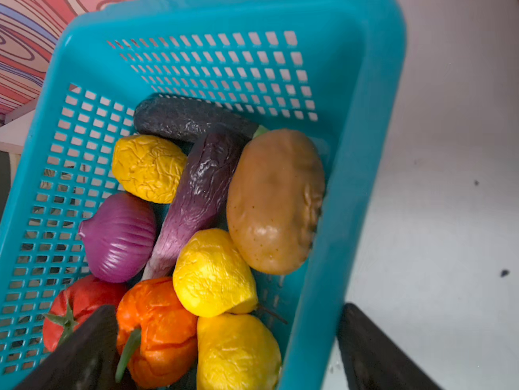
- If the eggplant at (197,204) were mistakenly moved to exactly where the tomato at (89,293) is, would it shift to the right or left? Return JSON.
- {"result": "left"}
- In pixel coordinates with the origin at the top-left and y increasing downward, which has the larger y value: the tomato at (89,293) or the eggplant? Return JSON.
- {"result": "the tomato"}
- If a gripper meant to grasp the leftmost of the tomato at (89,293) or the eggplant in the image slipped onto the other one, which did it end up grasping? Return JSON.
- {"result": "the eggplant"}
